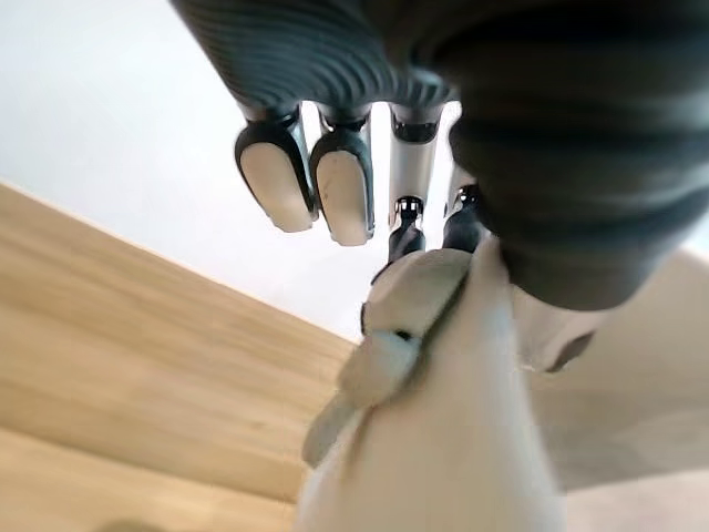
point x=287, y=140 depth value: 9.3 centimeters
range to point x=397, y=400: 6.5 centimeters
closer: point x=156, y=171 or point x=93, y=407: point x=93, y=407
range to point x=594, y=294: 6.1 centimeters
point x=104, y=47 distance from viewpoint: 13.2 centimeters
